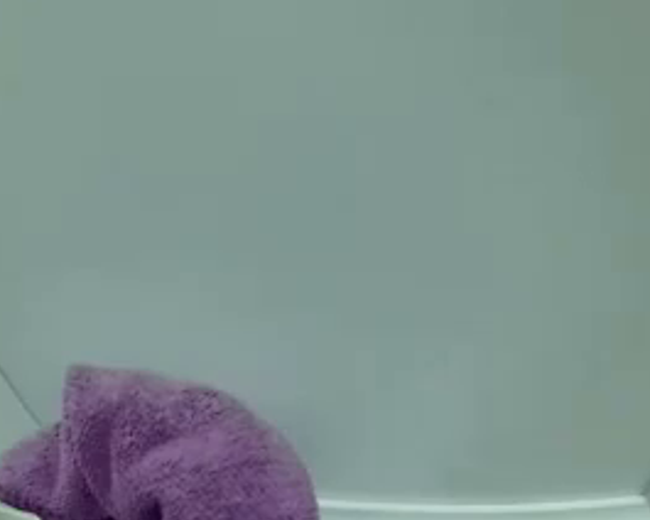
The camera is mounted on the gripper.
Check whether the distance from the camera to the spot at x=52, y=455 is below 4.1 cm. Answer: No.
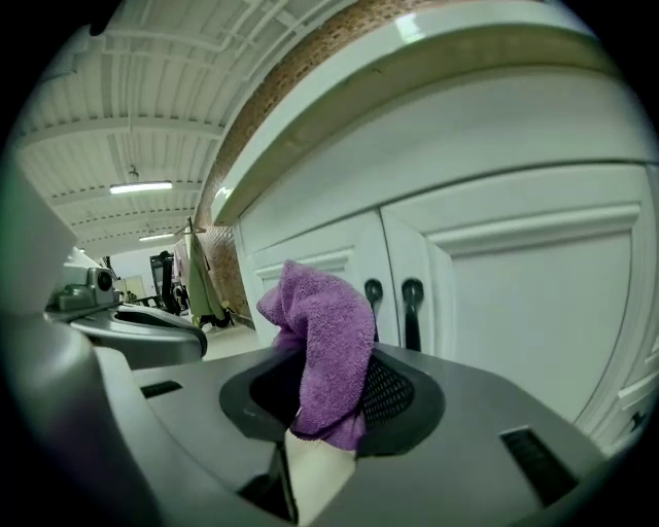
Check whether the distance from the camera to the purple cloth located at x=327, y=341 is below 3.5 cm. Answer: No.
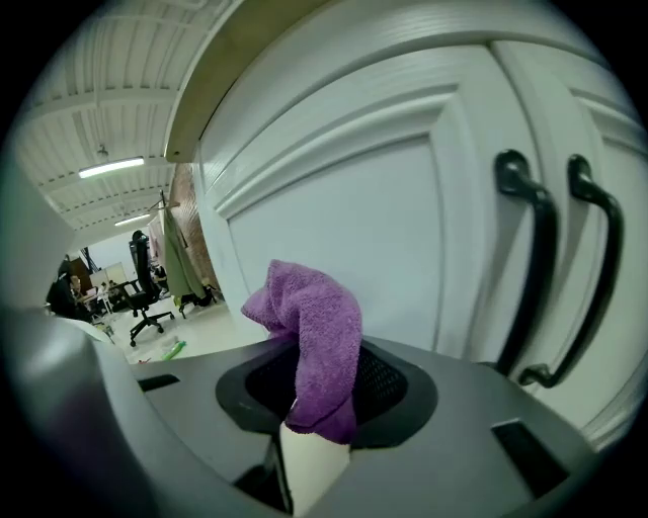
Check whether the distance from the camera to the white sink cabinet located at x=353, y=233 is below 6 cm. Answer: No.
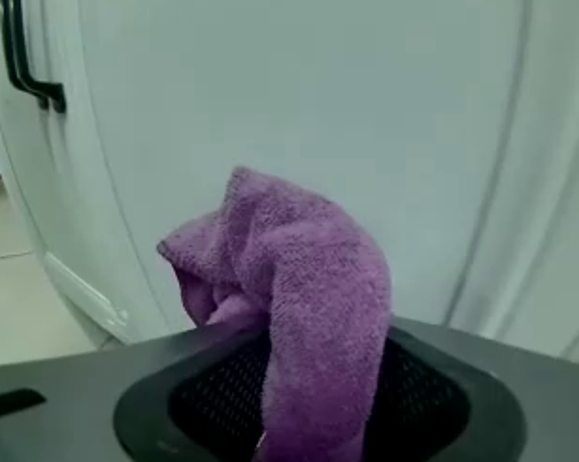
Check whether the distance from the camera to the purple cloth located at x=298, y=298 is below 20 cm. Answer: Yes.
